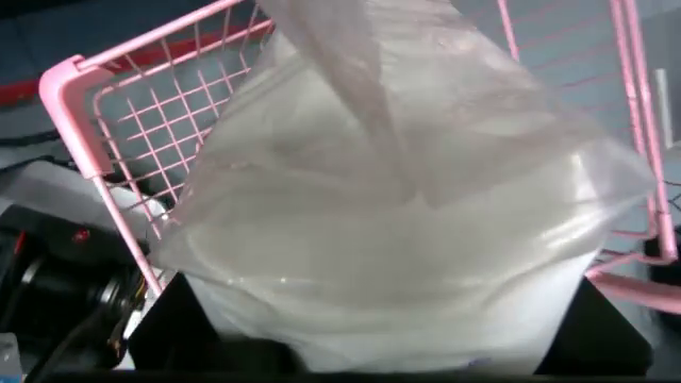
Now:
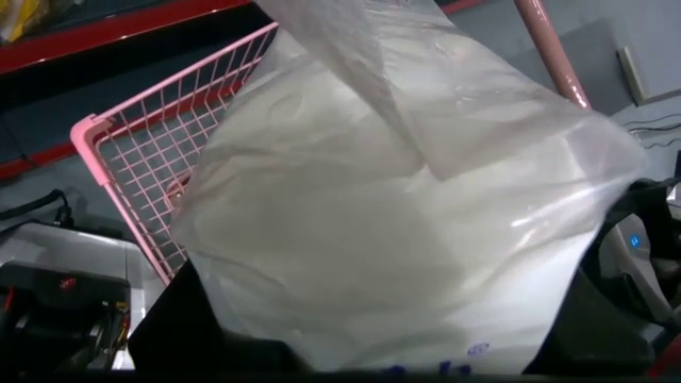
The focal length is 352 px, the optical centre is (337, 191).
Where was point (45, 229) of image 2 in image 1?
[57, 169]
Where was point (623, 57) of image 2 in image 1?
out of view
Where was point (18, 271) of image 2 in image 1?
[26, 215]
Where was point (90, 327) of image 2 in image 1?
[107, 281]
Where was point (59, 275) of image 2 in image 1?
[71, 225]
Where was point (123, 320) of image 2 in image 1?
[141, 277]
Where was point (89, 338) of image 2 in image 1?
[104, 296]
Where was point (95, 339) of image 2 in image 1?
[109, 298]
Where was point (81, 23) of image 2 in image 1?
out of view
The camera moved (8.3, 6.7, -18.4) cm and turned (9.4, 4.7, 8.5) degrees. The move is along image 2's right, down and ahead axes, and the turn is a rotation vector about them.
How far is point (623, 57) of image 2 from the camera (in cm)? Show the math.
Same point in image 1: out of view, so can't triangulate
Estimated depth ≈ 170.3 cm
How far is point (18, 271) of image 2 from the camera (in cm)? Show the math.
Same point in image 1: (26, 215)
Lens distortion: small
Without the rotation = (26, 215) rotated by (-9.4, -4.7, -8.5) degrees = (-31, 333)
Parallax in y = 333 − 271 = 62 px
Pixels from centre = 333 − 191 = 142 px
Depth = (focal length × move down − pixels from centre × move ahead) ÷ parallax = (352 × 6.7 − 142 × (-18.4)) ÷ 62 = (2358.4 − (-2612.8)) ÷ 62 = 4971.2 ÷ 62 = 80.2 cm
